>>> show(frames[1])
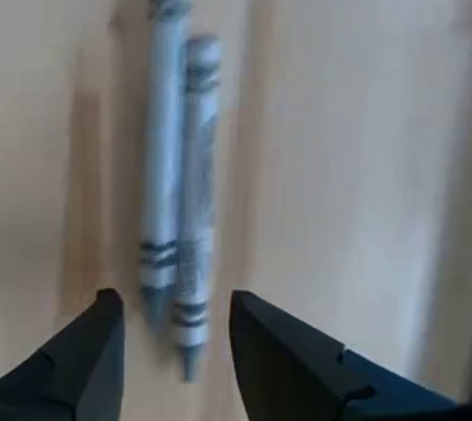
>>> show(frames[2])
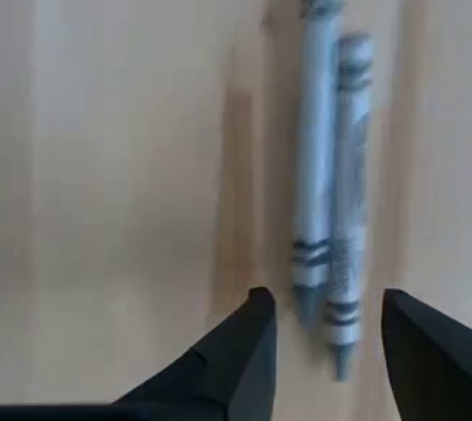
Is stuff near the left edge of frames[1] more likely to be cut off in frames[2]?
no

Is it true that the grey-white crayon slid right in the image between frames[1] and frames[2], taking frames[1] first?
yes

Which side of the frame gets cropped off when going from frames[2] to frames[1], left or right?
left

